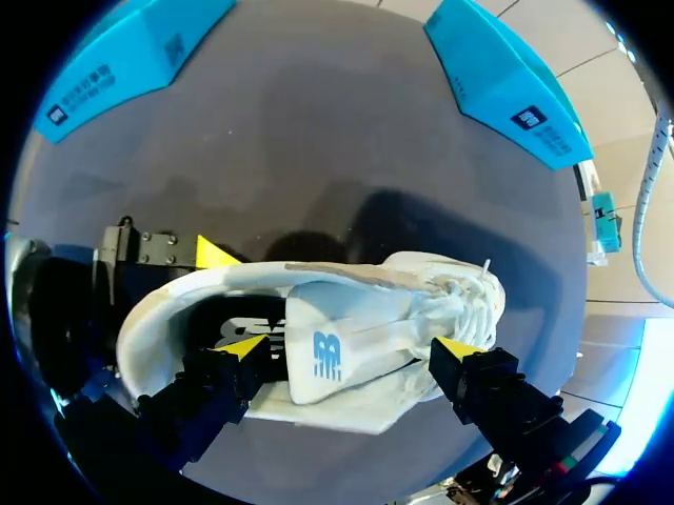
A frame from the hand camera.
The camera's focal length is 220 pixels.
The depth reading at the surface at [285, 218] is 0.18 m.
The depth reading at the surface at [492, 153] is 0.26 m.
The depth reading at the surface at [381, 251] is 0.20 m.
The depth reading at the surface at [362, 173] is 0.20 m.
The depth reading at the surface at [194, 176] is 0.16 m.
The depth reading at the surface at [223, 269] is 0.08 m.
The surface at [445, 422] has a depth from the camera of 0.22 m.
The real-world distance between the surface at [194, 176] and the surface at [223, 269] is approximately 0.14 m.
